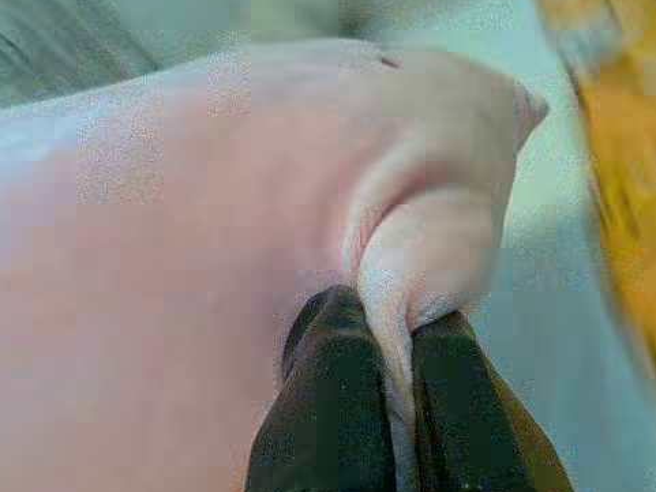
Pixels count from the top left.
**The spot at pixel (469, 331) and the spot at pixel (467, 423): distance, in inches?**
Estimated: 0.7 inches.

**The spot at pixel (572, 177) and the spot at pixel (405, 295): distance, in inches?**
Estimated: 15.3 inches.

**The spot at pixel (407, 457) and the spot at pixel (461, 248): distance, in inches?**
Estimated: 1.4 inches.

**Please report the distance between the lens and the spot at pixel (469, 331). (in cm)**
About 7.7 centimeters from the camera.

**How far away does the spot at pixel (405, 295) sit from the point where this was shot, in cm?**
I'd estimate 8.0 centimeters.

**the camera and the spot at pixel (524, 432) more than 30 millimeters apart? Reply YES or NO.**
YES

